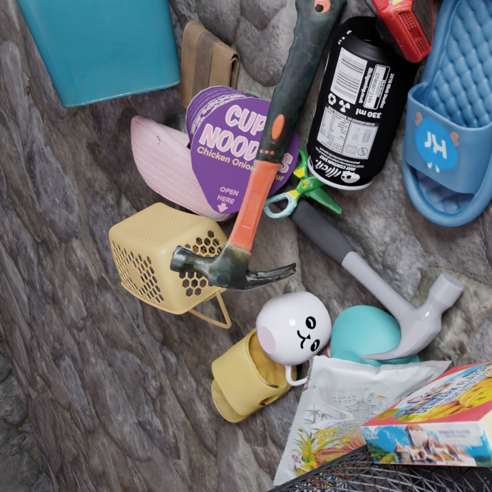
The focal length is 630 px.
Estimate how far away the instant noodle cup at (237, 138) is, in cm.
73.2
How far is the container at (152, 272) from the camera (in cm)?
91.6
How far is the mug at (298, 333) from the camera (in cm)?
79.3
